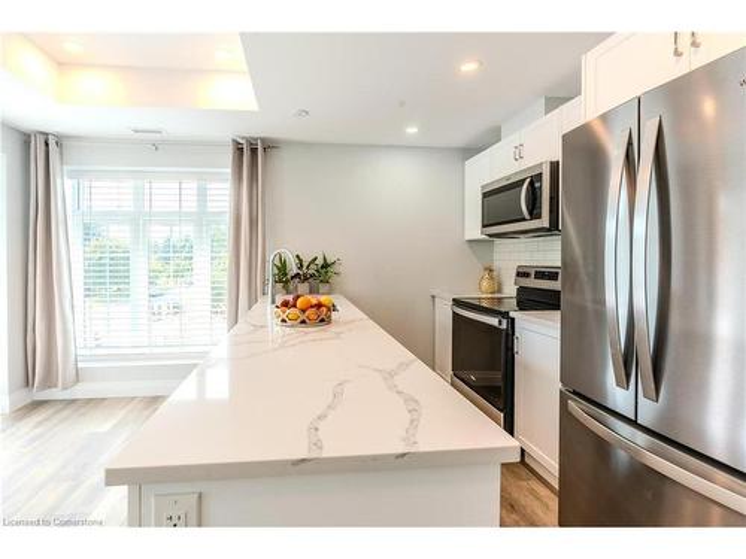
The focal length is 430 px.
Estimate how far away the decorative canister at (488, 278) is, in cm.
383.8
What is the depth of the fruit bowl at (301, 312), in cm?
210.5
